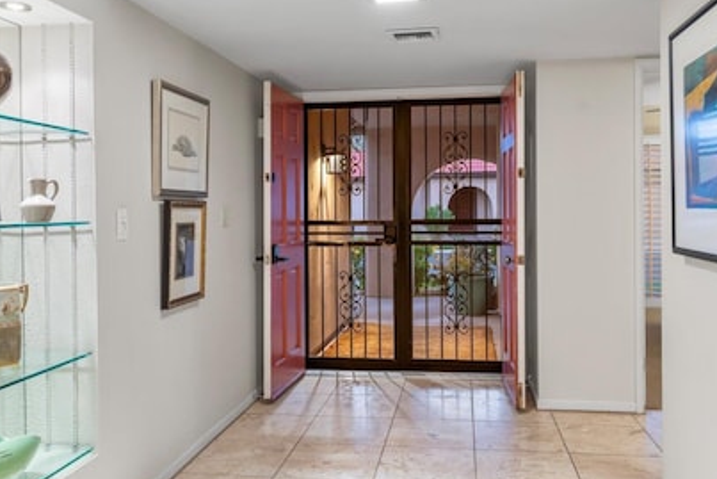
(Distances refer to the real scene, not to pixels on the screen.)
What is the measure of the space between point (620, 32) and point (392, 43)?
121 centimetres

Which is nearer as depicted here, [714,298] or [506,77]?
[714,298]

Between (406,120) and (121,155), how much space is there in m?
2.72

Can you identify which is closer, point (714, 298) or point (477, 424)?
point (714, 298)

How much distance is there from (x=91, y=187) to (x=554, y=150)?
284 cm

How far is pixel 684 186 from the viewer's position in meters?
2.27

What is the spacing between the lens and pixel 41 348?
243cm

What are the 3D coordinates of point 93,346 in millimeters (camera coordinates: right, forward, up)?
(-1033, 2482, -412)

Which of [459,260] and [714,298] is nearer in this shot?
[714,298]

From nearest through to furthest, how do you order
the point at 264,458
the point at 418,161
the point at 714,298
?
the point at 714,298, the point at 264,458, the point at 418,161

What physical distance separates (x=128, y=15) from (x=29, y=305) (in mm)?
1267

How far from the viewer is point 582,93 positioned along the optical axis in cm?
399

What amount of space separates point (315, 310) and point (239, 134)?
1834 mm

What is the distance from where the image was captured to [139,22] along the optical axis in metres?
2.75

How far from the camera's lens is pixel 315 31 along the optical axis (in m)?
3.18

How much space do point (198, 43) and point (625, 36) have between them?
7.65 ft

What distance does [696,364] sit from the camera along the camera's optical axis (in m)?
2.30

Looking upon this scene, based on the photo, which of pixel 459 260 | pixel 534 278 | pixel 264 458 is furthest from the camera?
pixel 459 260

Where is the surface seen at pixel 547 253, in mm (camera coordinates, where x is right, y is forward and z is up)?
(1216, 4095, -86)

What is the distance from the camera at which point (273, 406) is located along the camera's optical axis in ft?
14.1

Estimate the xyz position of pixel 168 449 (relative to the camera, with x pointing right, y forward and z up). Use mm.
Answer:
(-926, 3135, -1014)

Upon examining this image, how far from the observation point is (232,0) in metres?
2.68

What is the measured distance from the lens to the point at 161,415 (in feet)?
10.0
